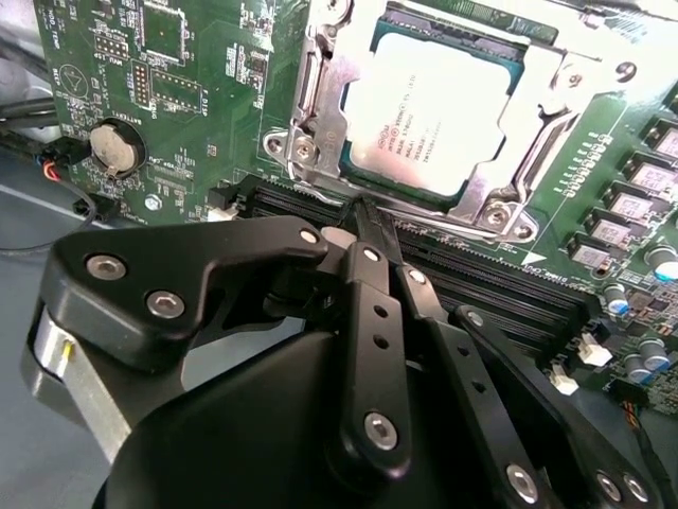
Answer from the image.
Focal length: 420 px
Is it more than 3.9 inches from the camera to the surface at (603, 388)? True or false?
true
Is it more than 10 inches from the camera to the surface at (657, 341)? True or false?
false
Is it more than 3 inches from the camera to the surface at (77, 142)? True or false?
true
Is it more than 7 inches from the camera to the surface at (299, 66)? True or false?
false
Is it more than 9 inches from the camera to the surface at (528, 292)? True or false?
false
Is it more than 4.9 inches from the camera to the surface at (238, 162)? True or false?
true
